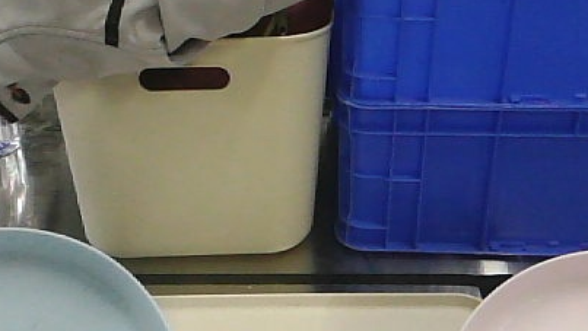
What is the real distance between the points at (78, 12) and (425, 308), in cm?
38.2
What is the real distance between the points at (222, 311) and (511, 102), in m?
0.313
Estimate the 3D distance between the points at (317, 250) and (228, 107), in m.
0.192
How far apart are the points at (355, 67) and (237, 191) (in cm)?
15.8
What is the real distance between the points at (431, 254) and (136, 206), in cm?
28.7
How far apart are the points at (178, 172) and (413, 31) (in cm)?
24.4
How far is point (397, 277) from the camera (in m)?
0.683
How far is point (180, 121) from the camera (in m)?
0.629
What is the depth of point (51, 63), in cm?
52.6
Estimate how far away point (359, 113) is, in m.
0.647
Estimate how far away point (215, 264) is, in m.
0.702
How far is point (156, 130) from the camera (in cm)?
63.0
